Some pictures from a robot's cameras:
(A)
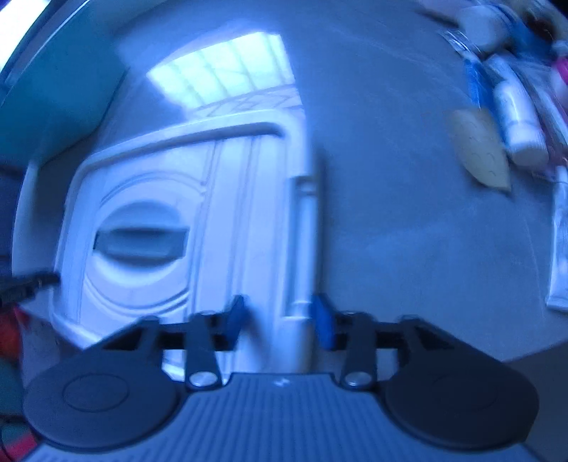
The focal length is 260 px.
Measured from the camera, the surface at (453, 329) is 139mm away.
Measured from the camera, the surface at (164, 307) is 160mm away.
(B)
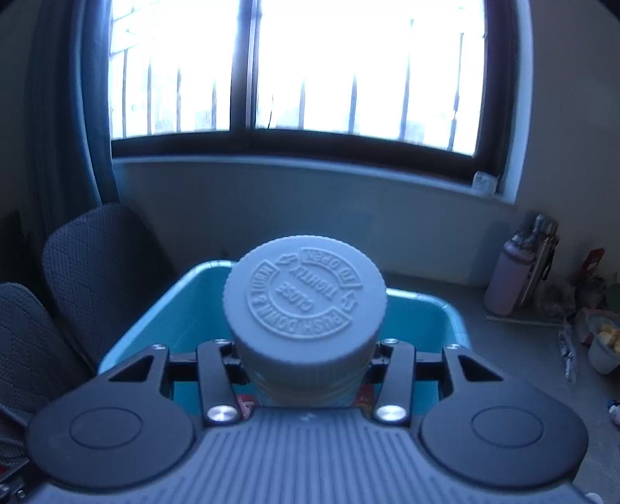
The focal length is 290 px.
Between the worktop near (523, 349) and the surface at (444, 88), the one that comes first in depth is the worktop near (523, 349).
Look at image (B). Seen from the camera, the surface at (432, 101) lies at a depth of 672mm.
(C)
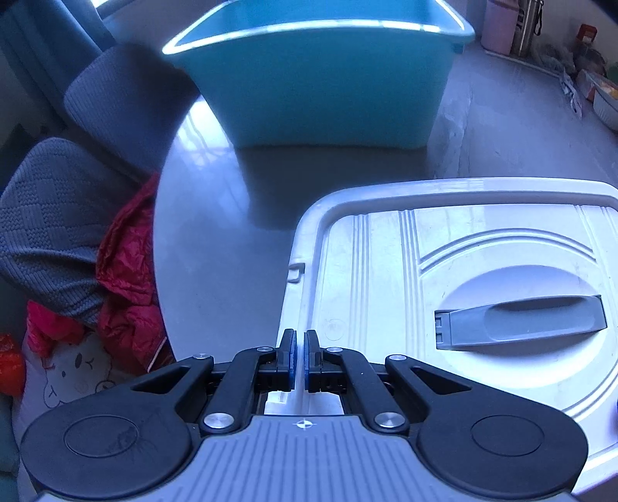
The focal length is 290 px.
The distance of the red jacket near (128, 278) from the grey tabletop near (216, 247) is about 456mm.
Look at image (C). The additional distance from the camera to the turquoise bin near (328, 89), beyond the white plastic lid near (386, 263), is 77mm.
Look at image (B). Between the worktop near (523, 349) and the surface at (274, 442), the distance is 637mm.
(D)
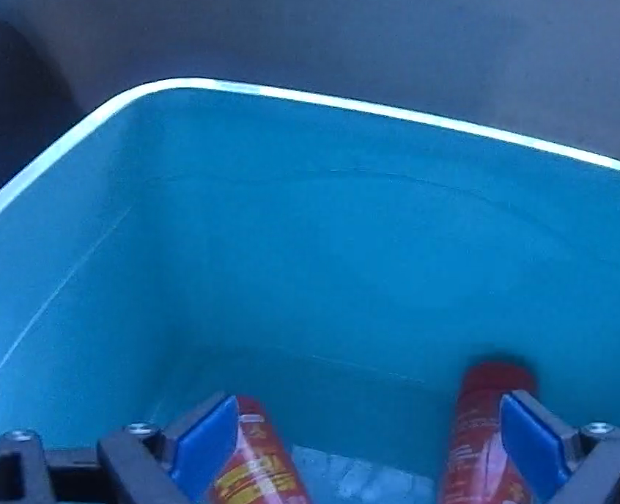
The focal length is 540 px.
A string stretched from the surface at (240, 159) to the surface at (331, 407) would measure 157mm.
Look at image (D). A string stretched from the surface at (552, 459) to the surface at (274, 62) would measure 644mm.
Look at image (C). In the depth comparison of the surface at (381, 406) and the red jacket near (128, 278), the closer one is the surface at (381, 406).
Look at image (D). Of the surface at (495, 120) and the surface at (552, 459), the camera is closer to the surface at (552, 459).
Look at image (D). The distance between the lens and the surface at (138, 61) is 727mm.
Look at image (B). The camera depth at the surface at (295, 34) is 660mm.
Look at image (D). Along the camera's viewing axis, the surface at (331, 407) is 324mm out.
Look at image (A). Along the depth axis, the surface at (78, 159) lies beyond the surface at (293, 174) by 152mm.
